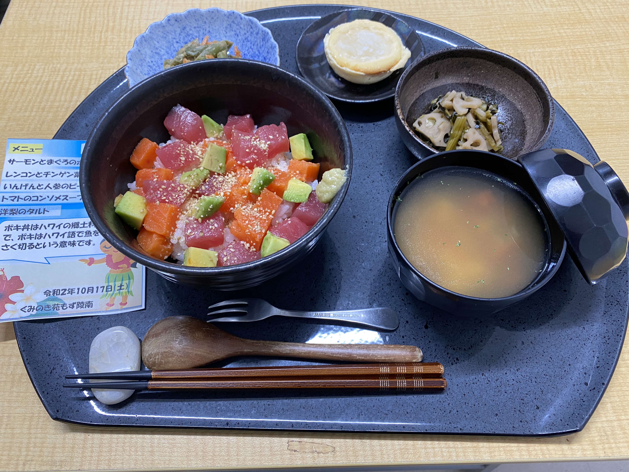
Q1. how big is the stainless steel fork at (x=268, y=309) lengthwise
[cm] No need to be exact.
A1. 12 cm

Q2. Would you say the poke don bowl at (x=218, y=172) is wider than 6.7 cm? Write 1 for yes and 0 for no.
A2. 1

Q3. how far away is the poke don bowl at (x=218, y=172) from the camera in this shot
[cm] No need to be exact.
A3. 30 cm

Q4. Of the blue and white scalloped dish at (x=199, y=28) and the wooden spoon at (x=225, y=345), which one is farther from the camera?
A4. The blue and white scalloped dish

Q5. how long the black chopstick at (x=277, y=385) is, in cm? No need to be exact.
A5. 21 cm

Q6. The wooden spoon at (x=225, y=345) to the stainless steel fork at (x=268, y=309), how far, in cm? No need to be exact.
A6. 3 cm

